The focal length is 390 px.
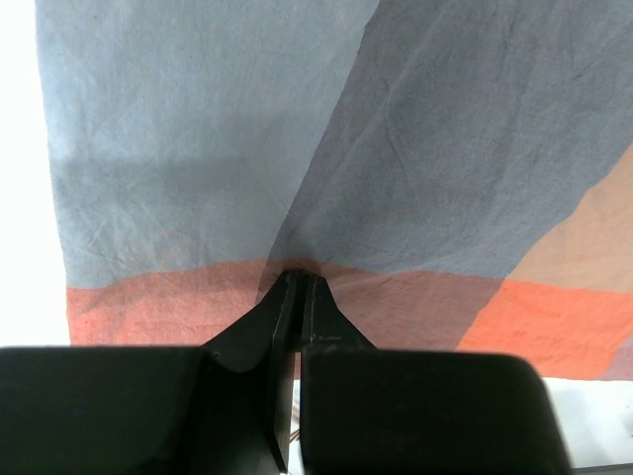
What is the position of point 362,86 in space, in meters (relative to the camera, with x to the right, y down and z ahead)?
(0.013, -0.042, 0.106)

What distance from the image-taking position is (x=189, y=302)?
14.6cm

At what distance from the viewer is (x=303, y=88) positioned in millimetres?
103

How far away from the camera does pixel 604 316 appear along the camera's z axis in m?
0.188

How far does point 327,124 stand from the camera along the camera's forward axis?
4.35 inches

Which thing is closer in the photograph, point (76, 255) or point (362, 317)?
point (76, 255)

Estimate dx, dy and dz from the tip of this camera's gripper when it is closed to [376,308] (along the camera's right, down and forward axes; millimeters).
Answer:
(31, 11, 10)

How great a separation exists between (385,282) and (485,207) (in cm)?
4.6

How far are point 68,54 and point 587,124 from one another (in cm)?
14.7

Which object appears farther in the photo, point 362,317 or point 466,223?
point 362,317

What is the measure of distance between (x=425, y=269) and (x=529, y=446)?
0.125m

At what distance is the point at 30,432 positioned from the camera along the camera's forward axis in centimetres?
3.0

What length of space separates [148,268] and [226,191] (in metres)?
0.042

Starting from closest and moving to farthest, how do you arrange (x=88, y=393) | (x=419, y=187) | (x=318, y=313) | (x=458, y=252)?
(x=88, y=393) < (x=318, y=313) < (x=419, y=187) < (x=458, y=252)

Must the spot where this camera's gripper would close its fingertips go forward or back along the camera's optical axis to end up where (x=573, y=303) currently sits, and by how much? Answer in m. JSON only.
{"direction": "forward", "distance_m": 0.030}

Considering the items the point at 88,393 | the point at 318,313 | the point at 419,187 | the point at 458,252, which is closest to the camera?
the point at 88,393

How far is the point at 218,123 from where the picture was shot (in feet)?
0.347

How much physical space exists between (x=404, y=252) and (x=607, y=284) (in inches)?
4.17

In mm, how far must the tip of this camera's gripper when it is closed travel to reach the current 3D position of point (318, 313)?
47

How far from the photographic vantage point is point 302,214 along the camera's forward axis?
5.04 inches

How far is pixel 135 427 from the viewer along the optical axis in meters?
0.031

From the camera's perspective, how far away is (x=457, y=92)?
11.0 cm

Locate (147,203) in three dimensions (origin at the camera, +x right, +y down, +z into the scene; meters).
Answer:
(-0.051, -0.012, 0.118)

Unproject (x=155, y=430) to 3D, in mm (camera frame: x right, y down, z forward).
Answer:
(-13, 16, 32)

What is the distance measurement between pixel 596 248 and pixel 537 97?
80mm

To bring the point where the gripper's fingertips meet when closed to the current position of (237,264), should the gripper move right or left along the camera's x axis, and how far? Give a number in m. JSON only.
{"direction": "left", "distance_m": 0.022}

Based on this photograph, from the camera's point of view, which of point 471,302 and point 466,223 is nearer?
point 466,223
